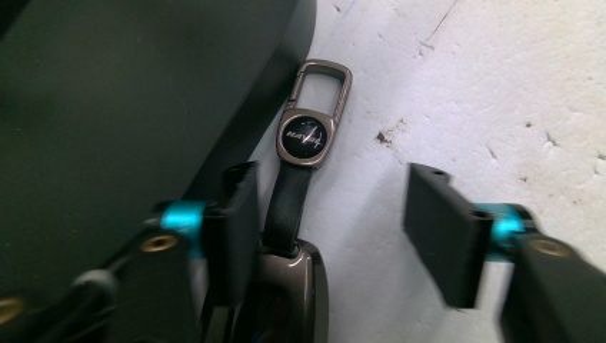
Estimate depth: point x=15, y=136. 13 centimeters
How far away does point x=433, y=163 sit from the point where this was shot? 11 centimeters
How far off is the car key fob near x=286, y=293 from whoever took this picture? 10 centimeters
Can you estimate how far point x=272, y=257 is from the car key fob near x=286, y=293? 1 centimeter
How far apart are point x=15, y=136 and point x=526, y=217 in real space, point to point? 19 centimeters
